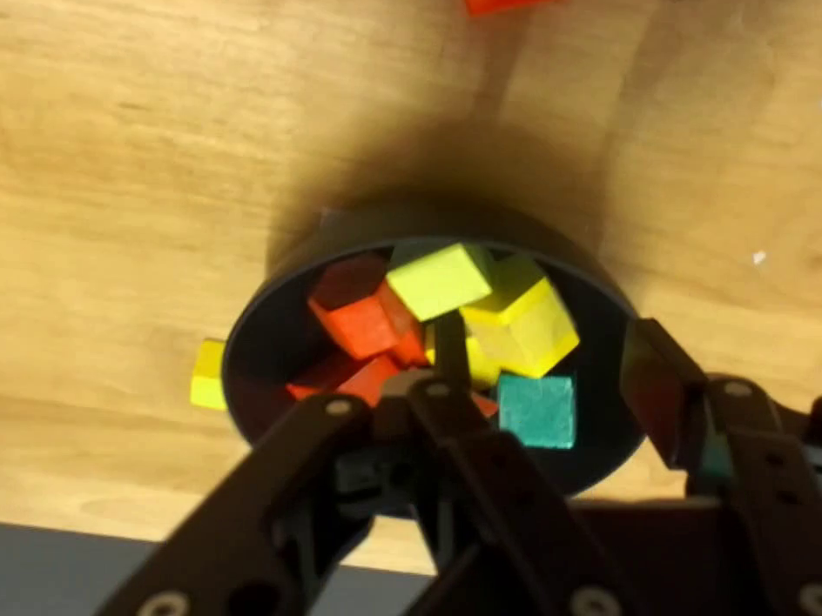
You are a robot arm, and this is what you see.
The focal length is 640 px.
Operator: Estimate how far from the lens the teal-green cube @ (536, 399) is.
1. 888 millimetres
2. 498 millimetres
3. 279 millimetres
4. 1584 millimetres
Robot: 3
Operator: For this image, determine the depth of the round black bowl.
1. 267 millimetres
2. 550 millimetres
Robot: 1
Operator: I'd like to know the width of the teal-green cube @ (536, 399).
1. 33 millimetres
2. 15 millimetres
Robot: 1
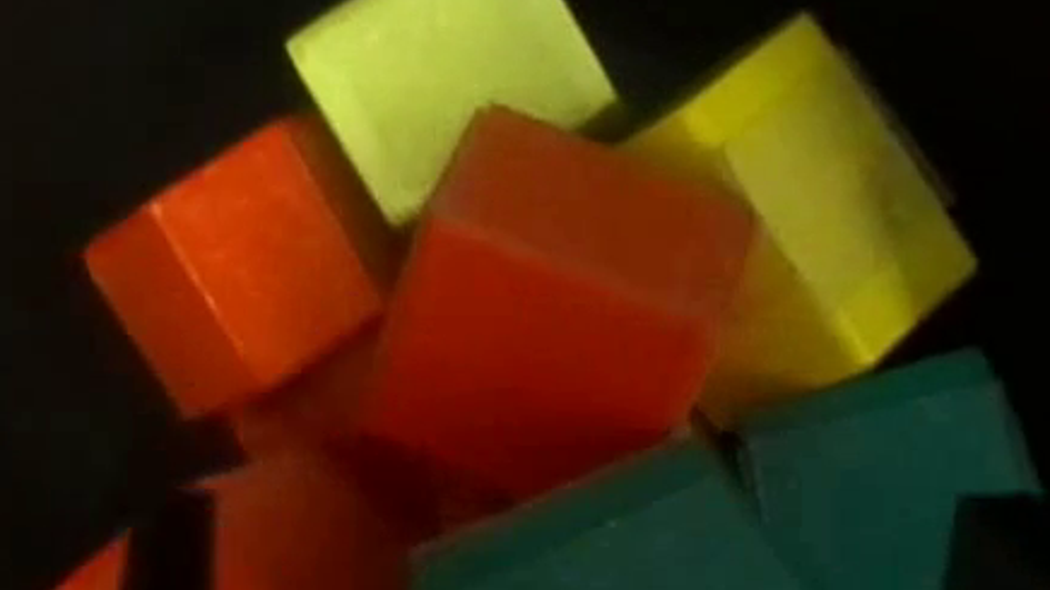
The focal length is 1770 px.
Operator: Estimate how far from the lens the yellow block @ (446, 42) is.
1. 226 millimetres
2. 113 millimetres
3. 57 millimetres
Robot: 1
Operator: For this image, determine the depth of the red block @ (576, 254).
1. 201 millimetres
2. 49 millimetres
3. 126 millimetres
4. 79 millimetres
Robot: 1
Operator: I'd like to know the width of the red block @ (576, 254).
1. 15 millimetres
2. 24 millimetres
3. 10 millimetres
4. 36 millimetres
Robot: 4
